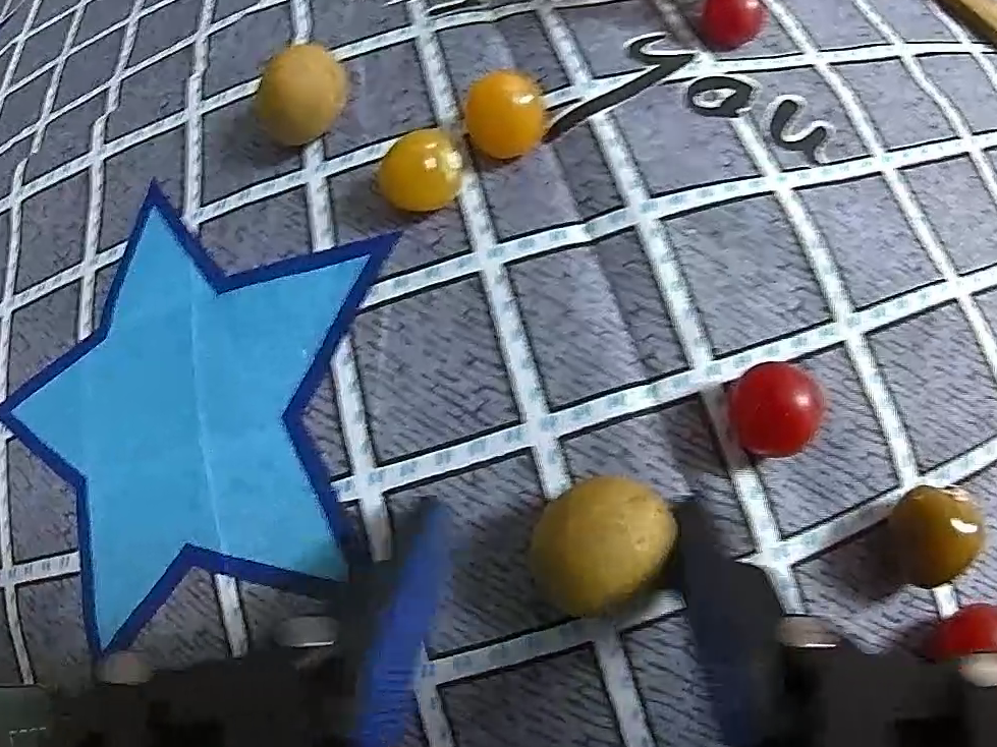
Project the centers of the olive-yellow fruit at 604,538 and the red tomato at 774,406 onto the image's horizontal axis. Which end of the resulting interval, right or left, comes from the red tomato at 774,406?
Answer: Right.
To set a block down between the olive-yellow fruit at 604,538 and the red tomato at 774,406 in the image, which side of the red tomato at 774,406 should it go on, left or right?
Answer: Left.
